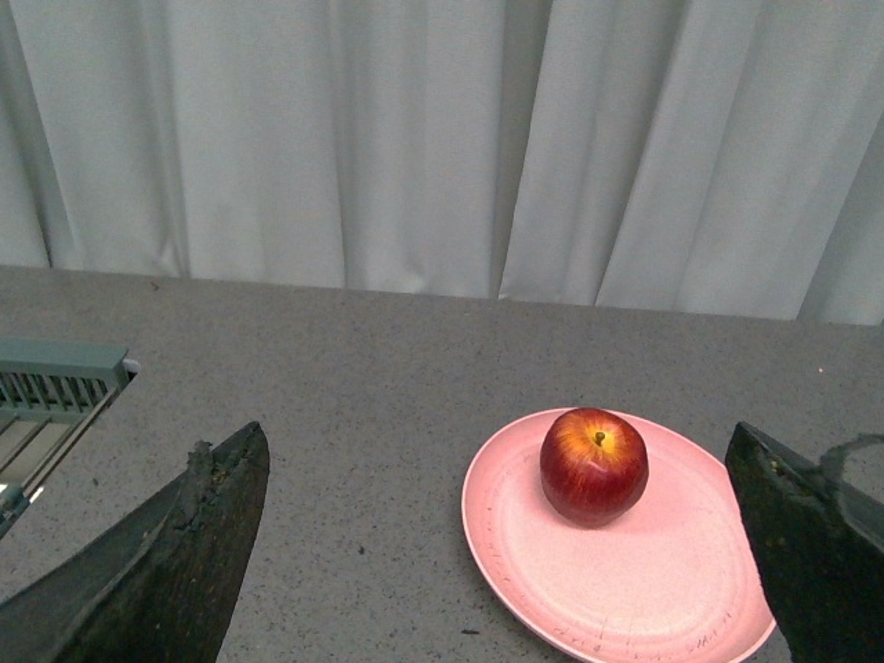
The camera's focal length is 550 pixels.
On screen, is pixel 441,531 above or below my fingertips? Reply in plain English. In the image, pixel 441,531 is below the fingertips.
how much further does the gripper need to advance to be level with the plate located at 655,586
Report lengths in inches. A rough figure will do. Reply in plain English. Along where the gripper points, the separation between its tips and the plate located at 655,586 is 6 in.
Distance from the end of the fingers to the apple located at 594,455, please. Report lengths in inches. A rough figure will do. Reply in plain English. From the end effector fingertips to the apple located at 594,455 it is 12 in.
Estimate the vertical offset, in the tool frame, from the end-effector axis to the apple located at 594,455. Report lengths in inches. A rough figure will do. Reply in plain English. The up/down move of the end effector in its own frame that lines it up with the apple located at 594,455 is 8 in down.
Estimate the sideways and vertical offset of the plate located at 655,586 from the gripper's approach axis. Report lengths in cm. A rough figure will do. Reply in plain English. Aligning the claw with the plate located at 655,586 in the gripper's frame takes 14 cm right and 27 cm down.
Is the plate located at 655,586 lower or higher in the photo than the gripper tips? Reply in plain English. The plate located at 655,586 is lower in the photo.
